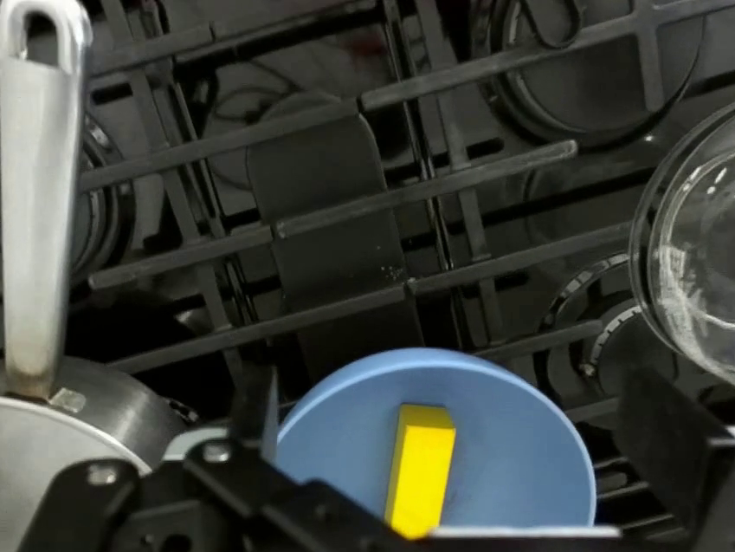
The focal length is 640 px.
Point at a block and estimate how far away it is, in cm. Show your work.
Location: (422, 469)
Endpoints: (392, 467), (447, 476)
Size in the image = √((447 − 392)² + (476 − 467)²) = 56 px
True size ≈ 3.0 cm
Depth = focal length × true size ÷ size in the image = 640 × 3.0 ÷ 56 = 34.3 cm
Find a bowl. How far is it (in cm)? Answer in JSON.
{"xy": [515, 450], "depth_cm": 34.6}
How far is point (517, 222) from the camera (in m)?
0.354
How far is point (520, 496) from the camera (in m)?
0.352
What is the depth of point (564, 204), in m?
0.355
